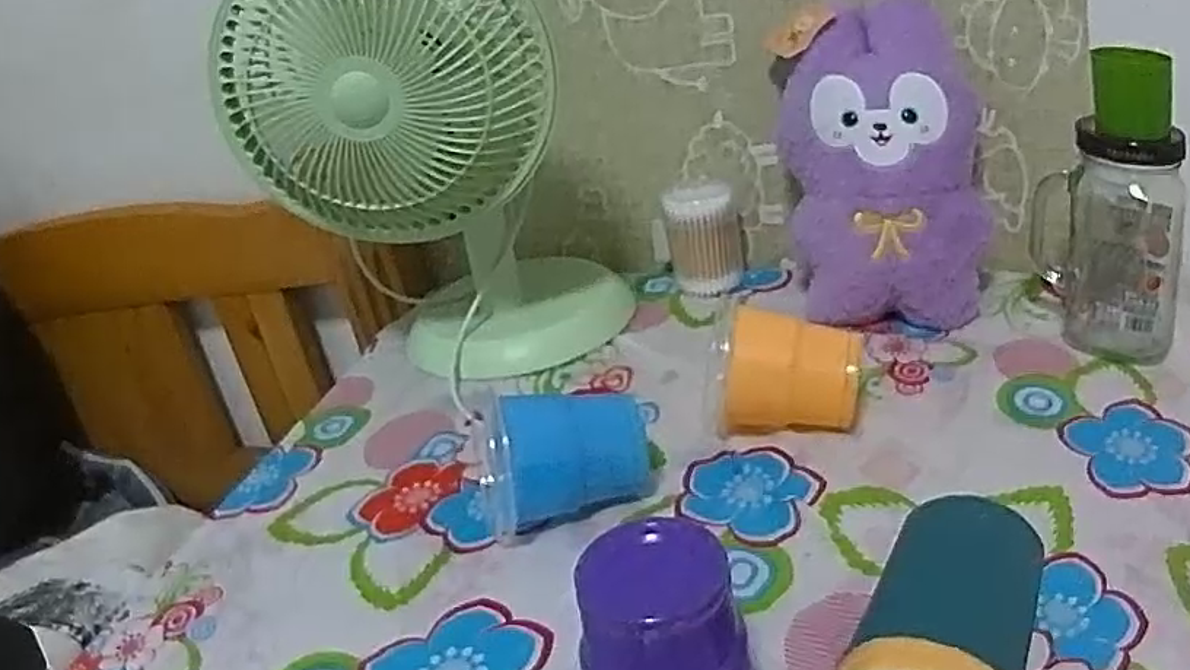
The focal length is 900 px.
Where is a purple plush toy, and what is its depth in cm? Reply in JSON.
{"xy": [877, 129], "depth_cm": 50.7}
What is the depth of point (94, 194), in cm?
89.3
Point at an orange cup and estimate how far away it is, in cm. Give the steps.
Location: (788, 372)
Edge pixels: (788, 314), (788, 428)
Size in pixels = 428 - 314 = 114 px
True size: about 6.1 cm
Depth = focal length * true size / size in pixels = 900 * 6.1 / 114 = 48.2 cm
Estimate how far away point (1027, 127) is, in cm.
52.8
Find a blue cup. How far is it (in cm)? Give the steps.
Location: (560, 459)
Edge pixels: (559, 396), (571, 518)
Size in pixels = sqrt((571 - 559)^2 + (518 - 396)^2) = 123 px
True size: about 6.1 cm
Depth = focal length * true size / size in pixels = 900 * 6.1 / 123 = 44.6 cm
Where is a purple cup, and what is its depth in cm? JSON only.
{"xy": [665, 650], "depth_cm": 28.4}
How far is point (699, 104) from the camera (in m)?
0.625
